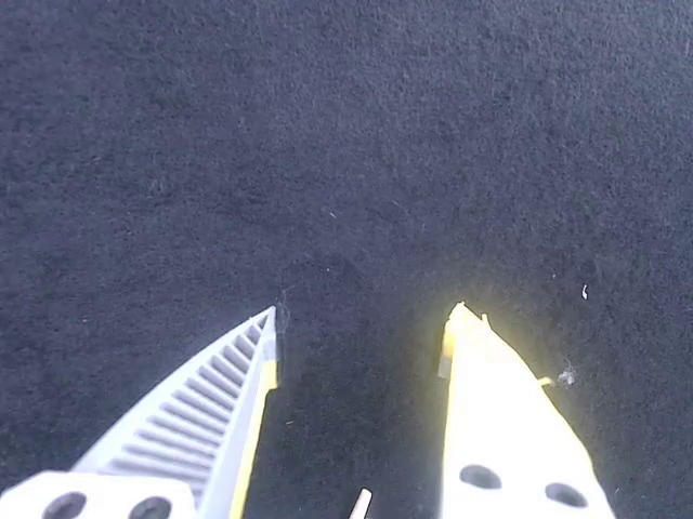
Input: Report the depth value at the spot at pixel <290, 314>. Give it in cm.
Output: I'd say 16.6 cm.
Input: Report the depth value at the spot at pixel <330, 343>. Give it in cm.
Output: I'd say 17.2 cm.
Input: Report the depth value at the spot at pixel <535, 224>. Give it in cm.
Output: I'd say 19.9 cm.
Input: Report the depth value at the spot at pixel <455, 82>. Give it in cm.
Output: I'd say 18.2 cm.
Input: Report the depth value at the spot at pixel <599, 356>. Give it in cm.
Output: I'd say 21.5 cm.
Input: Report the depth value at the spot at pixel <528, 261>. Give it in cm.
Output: I'd say 19.8 cm.
